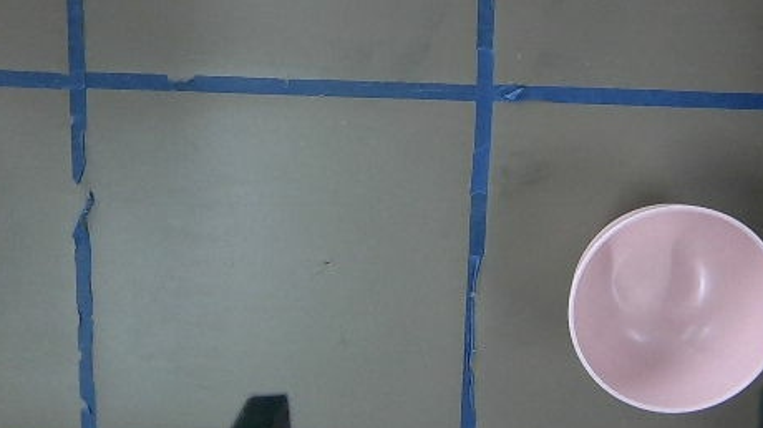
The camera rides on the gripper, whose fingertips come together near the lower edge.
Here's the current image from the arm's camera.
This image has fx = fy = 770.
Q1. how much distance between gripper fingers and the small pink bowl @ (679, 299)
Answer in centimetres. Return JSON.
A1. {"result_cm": 34.0}

